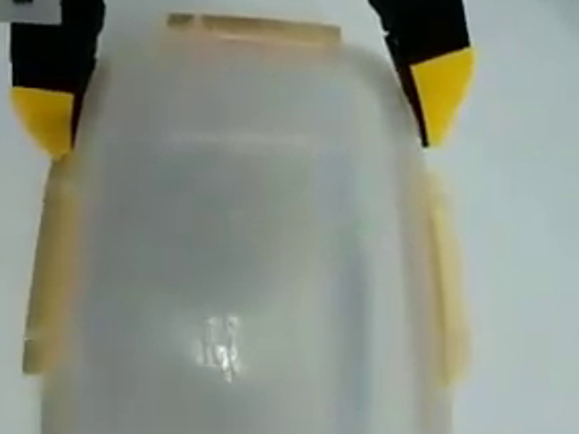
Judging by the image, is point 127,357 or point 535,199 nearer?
point 127,357

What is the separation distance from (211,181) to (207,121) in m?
0.03

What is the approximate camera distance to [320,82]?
23.3 cm

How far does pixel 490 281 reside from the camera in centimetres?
20.6

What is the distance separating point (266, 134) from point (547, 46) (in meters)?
0.29

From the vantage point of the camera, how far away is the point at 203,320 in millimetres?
180

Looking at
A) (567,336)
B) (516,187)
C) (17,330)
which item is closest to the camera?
(17,330)

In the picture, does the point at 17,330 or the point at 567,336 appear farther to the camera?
the point at 567,336

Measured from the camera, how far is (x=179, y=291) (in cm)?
18.4

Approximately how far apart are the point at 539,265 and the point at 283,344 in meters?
0.15

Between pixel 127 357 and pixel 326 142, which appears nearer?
pixel 127 357

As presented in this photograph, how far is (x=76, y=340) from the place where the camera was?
0.16 meters

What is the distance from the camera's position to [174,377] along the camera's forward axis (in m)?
0.17

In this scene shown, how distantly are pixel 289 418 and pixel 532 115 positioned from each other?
256 mm

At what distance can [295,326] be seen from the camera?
0.18 meters

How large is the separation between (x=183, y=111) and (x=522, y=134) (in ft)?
0.70

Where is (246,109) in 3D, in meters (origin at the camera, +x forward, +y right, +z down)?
(0.222, -0.021, -0.057)

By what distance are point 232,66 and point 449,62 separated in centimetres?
13.5

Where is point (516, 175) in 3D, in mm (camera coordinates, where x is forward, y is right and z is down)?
(240, 140, -29)

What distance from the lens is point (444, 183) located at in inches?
8.83

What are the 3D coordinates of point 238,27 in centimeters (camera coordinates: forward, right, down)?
(20.7, -2.4, -9.8)

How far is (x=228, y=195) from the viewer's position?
207mm

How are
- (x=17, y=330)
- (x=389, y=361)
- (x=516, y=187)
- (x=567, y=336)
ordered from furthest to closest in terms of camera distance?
(x=516, y=187) → (x=567, y=336) → (x=389, y=361) → (x=17, y=330)
